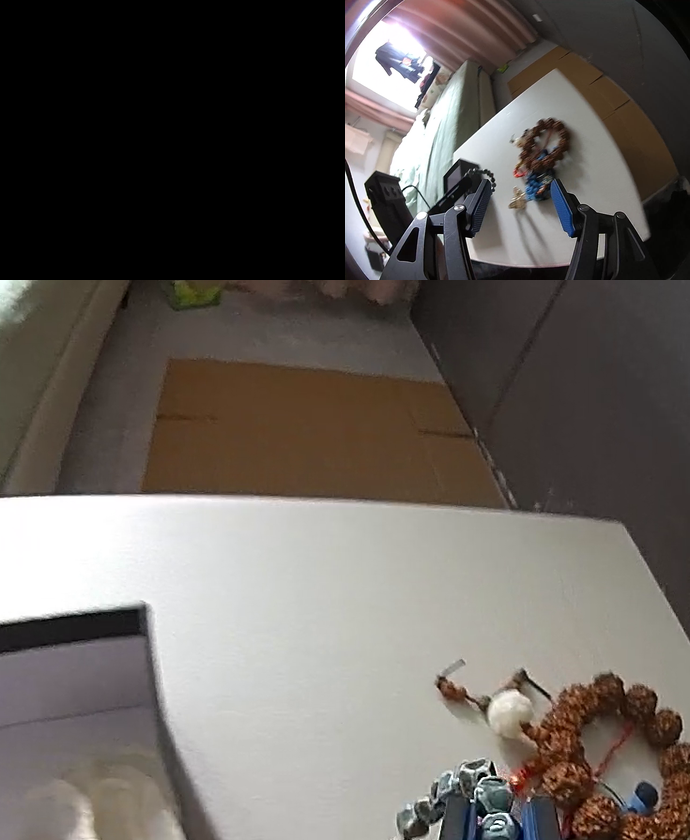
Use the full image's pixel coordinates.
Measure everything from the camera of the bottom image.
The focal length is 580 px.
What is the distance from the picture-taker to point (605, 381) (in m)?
0.831

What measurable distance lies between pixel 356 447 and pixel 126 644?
0.972 meters

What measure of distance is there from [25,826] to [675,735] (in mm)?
274

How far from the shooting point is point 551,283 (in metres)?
0.981

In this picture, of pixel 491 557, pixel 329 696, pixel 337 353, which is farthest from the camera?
pixel 337 353

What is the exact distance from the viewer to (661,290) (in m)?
0.712

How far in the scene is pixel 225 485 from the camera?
0.964 metres

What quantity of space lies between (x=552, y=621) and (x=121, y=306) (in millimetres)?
1494

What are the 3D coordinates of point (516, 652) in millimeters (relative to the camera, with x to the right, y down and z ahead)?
(80, 43, 259)

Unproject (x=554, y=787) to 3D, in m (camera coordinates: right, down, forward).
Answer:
(0.075, 0.082, 0.188)

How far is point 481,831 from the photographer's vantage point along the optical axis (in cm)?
10.5

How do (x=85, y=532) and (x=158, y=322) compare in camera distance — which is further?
(x=158, y=322)

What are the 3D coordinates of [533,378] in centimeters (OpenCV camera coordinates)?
(33.8, -35.7, 102.9)

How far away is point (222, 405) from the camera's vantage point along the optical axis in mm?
1130

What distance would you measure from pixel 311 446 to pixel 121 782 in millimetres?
961

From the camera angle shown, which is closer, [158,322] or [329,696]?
[329,696]

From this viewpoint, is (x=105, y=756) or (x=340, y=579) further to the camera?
(x=340, y=579)

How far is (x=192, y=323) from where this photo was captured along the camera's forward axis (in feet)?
4.450

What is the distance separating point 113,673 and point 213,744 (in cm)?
4.7

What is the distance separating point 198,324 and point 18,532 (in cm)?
127.4

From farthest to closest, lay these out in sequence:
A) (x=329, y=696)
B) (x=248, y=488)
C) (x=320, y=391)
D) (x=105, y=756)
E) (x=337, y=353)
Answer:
1. (x=337, y=353)
2. (x=320, y=391)
3. (x=248, y=488)
4. (x=329, y=696)
5. (x=105, y=756)

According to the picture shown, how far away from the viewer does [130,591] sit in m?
0.240

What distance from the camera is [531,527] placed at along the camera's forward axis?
0.326 meters
